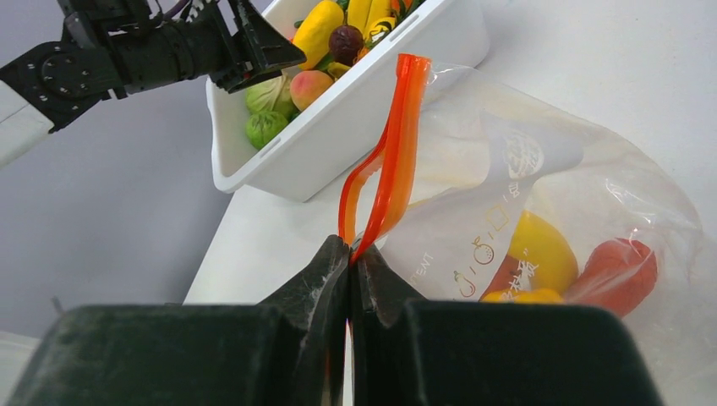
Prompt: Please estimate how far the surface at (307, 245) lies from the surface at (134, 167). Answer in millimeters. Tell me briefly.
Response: It's about 357 millimeters.

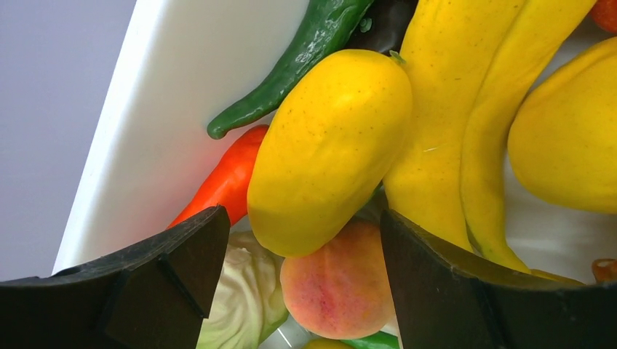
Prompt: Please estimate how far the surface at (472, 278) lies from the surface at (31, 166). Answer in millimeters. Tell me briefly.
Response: It's about 309 millimeters.

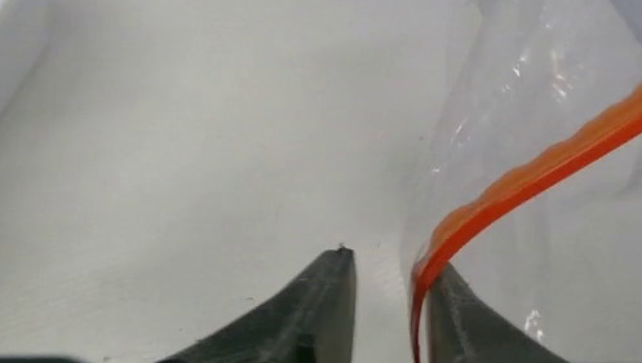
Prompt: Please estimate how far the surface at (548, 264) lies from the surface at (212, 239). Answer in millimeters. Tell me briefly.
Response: It's about 286 millimeters.

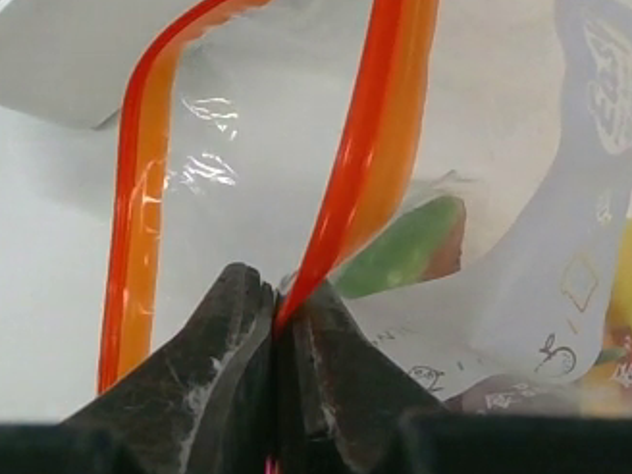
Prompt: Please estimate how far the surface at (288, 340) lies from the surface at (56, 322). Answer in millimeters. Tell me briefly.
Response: It's about 469 millimeters.

